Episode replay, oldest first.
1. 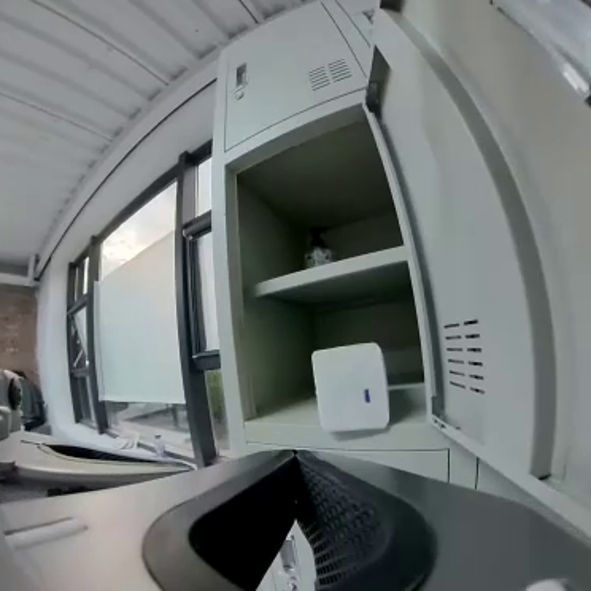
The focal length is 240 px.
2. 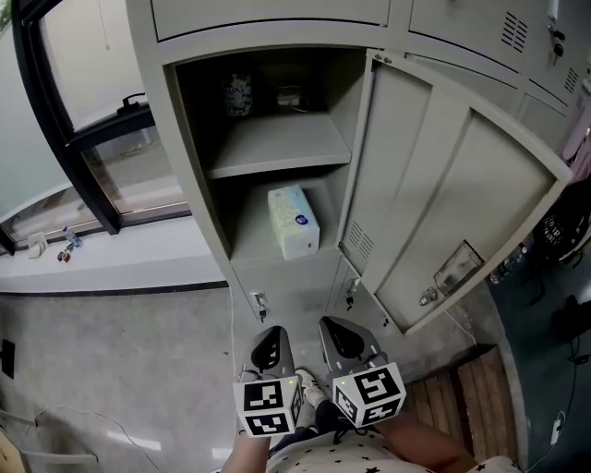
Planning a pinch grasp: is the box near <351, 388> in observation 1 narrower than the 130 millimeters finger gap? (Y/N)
Y
